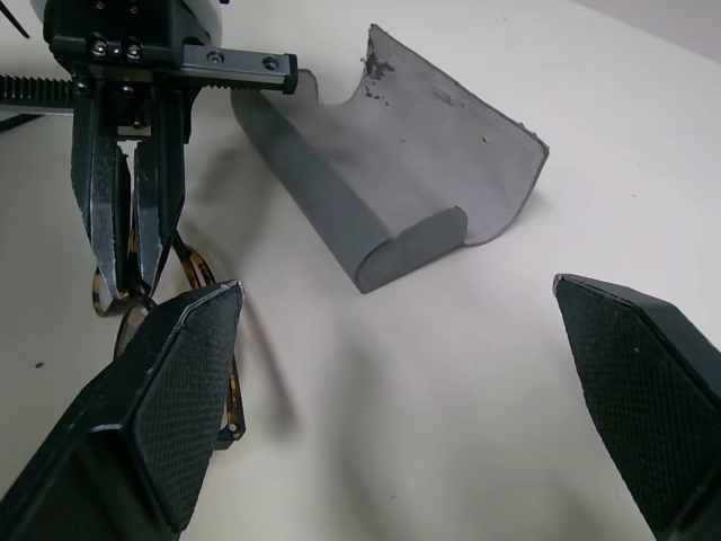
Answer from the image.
Operator: Measure the straight-line distance from the point at x=136, y=283 to the case at x=384, y=168. (Unit: inches)
Robot: 6.2 inches
Operator: Measure the straight-line distance from the point at x=255, y=312 to the point at x=167, y=64. (Unit: inches)
Robot: 3.9 inches
Operator: Measure the straight-line distance from the point at x=418, y=100 to the point at x=437, y=443. (Unit: inches)
Robot: 7.3 inches
